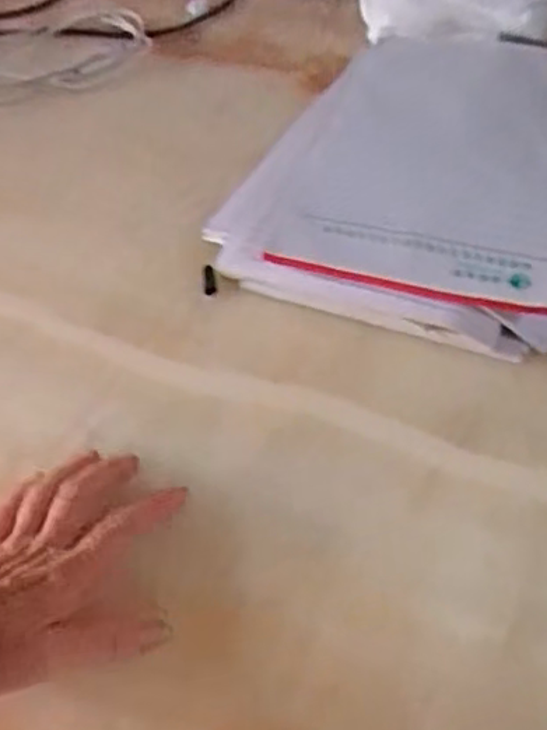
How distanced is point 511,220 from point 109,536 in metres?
0.310

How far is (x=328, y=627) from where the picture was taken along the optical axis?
1.286 ft

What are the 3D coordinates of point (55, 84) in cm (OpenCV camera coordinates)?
(-18.6, -23.9, 71.9)

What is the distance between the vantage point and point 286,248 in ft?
1.731

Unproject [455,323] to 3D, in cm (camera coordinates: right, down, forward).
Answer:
(11.3, -2.5, 49.3)

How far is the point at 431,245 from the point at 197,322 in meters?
0.161

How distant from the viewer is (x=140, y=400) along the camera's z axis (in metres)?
0.496

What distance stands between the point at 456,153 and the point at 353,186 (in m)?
0.073

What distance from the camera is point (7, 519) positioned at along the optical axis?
1.412ft

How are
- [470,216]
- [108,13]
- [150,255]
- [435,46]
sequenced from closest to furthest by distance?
[470,216] < [150,255] < [435,46] < [108,13]

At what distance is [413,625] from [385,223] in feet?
0.838

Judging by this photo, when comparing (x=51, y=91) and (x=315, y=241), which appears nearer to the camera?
(x=315, y=241)

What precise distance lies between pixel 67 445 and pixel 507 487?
0.845ft

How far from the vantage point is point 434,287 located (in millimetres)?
494

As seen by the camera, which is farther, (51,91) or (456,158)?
(51,91)

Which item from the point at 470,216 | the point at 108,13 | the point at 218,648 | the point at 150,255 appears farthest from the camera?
the point at 108,13

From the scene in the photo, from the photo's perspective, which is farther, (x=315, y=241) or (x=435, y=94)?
(x=435, y=94)

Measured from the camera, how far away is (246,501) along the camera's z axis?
0.436 meters

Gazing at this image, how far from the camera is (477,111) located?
0.576 meters

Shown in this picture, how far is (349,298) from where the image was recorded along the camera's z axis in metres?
0.514

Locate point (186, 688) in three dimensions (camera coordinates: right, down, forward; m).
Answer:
(-0.042, 0.155, 0.375)

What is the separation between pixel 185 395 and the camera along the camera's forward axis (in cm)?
50.0

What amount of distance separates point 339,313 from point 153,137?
25.4 centimetres
